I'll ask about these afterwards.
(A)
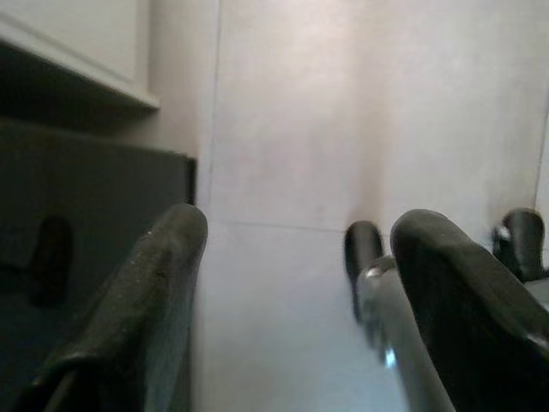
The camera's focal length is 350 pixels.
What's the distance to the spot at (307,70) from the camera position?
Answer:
Around 64.4 cm
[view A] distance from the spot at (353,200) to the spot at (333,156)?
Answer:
Around 9.0 cm
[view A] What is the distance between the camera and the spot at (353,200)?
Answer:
Around 64.3 cm
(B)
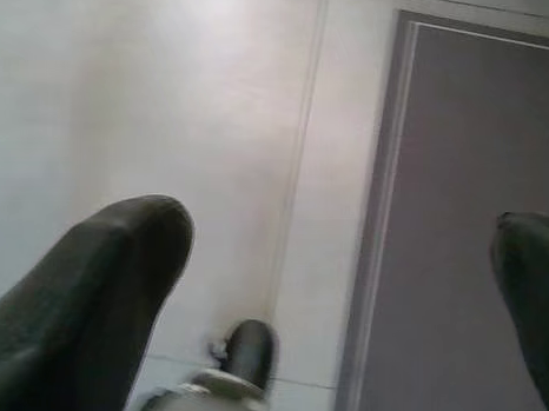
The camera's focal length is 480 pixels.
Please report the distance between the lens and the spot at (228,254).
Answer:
Around 66.8 cm
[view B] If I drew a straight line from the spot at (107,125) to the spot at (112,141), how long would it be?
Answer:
Around 2.6 cm
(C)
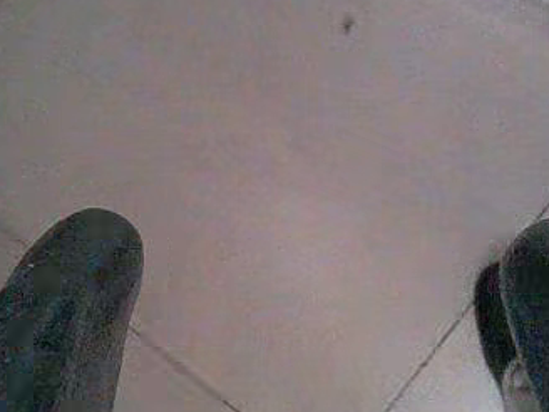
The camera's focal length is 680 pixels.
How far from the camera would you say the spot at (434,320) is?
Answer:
Around 64.1 cm
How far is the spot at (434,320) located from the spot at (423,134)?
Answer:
Around 17.5 cm
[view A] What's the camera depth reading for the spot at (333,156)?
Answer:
Around 64.4 cm
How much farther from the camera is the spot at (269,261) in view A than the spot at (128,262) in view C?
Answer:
56.8 cm
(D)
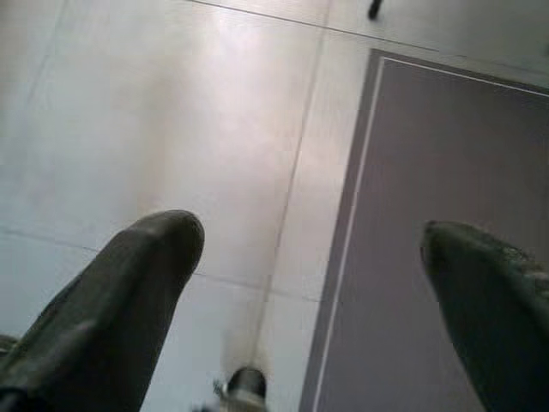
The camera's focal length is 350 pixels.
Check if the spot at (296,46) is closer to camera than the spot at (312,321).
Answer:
Nope
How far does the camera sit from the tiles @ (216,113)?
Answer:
Around 73.0 cm
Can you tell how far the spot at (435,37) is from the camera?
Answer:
Around 80.0 cm
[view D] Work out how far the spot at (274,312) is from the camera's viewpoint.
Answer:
Around 65.4 cm
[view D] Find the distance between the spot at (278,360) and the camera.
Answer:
Around 63.8 cm
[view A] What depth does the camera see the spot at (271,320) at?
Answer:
Around 67.0 cm
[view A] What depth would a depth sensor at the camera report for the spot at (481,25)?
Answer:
Around 60.6 cm
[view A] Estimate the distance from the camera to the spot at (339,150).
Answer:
Around 64.2 cm
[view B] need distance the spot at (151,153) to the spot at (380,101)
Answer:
Around 33.9 cm
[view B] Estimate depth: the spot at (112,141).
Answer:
Around 69.4 cm
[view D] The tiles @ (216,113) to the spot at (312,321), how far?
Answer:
Around 46.1 cm
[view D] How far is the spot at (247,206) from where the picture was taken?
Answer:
Around 69.2 cm
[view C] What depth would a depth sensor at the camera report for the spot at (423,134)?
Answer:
Around 63.5 cm
